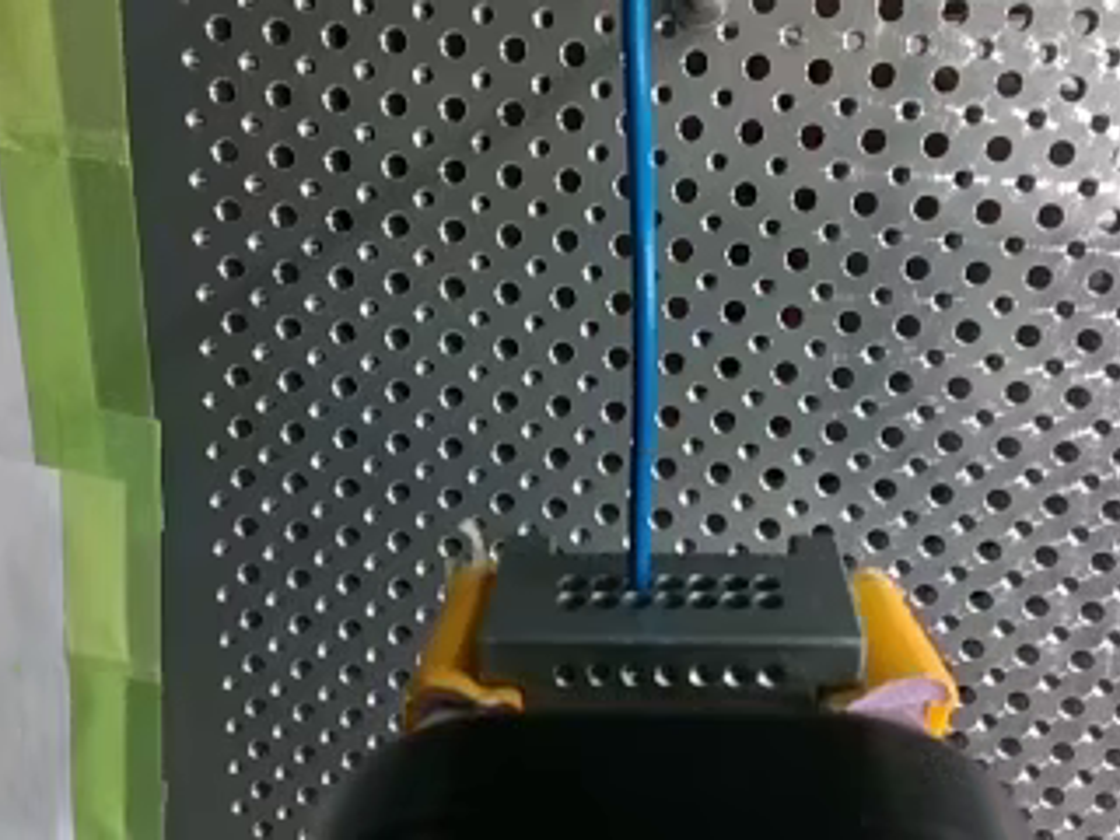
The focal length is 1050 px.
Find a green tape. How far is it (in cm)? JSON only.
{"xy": [54, 68], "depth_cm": 36.2}
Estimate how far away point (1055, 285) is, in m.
0.35
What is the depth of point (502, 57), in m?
0.35
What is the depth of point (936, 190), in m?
0.35
